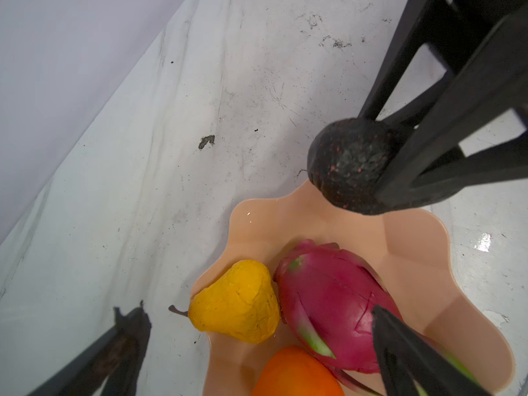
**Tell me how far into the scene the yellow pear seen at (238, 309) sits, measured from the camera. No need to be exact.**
About 0.19 meters.

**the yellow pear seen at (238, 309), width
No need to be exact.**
About 0.07 meters.

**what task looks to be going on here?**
moving produce into or out of a bowl

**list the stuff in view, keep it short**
A dark rounded item in the gripper, a dragon fruit, a yellow pear, an orange, something green at the edge, and a peach bowl.

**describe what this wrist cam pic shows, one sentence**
Black gripper fingers hold a dark, rough, rounded object near a peach-colored bowl of fruit on a pale, marble-look surface.

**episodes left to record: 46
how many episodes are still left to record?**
46 episodes

